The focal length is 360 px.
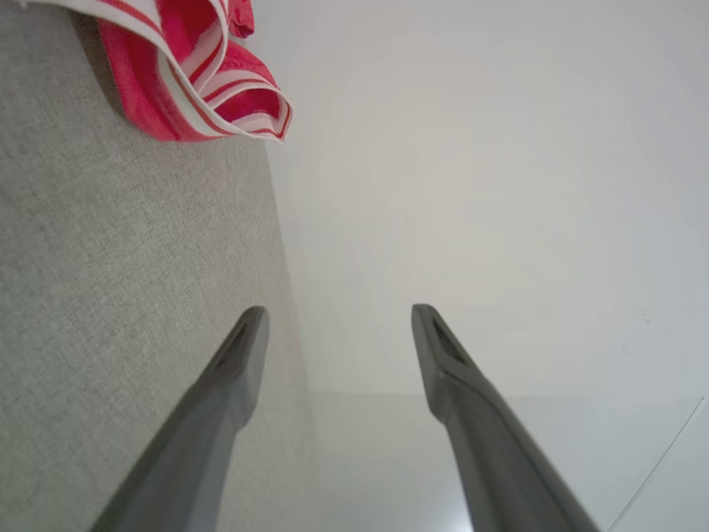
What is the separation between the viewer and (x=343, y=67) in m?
0.493

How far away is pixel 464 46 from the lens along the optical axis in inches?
18.34

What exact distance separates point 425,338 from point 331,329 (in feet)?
2.229

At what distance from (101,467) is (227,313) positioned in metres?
0.115

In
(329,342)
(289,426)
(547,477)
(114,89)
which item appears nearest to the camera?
(547,477)

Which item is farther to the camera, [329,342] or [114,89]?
[329,342]

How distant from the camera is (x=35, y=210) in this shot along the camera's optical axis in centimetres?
11.9

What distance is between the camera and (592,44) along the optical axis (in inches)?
17.47

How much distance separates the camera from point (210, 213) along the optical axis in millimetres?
232

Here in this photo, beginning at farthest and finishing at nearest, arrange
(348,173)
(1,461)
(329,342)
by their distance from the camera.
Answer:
(329,342), (348,173), (1,461)

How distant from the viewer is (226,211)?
256 millimetres

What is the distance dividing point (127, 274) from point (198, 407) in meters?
0.119

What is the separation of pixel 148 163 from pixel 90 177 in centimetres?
3.7

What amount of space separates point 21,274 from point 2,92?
0.059m

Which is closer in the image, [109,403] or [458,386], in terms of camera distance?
[458,386]

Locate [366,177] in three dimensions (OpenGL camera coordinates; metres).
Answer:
(0.018, 0.139, -0.574)

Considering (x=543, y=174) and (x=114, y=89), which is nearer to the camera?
(x=114, y=89)

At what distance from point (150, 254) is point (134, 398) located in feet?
0.222

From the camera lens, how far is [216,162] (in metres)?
0.242

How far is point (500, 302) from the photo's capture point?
2.226 ft

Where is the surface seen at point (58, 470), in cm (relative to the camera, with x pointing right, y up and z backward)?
(-11.1, -7.7, -13.1)

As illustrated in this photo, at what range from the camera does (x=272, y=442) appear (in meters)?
0.352

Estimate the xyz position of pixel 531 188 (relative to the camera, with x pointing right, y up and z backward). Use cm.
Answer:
(26.7, 11.8, -55.5)
